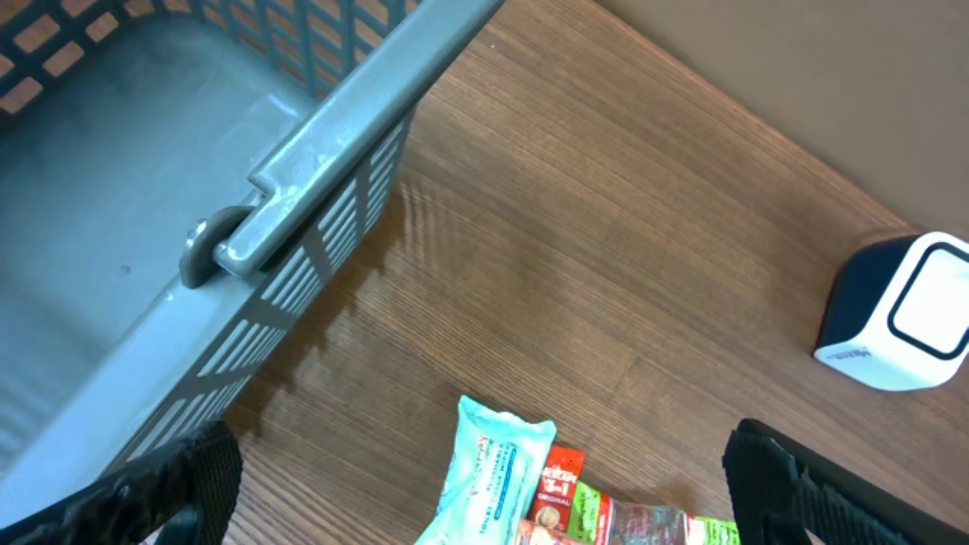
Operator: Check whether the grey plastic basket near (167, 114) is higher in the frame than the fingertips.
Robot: Yes.
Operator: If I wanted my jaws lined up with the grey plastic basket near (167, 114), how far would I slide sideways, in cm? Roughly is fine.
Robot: 24 cm left.
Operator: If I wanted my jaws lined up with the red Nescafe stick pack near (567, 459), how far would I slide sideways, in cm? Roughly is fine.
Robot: 6 cm right.
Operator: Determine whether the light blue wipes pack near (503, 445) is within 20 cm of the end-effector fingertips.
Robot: No.
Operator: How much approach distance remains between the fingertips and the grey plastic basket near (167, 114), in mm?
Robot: 309 mm.
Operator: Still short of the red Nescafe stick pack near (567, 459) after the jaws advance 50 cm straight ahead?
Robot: No.
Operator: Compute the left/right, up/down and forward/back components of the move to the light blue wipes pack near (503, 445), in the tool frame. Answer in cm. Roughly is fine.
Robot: 1 cm right, 21 cm down and 20 cm forward.
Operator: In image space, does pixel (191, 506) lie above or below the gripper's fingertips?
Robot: Below.
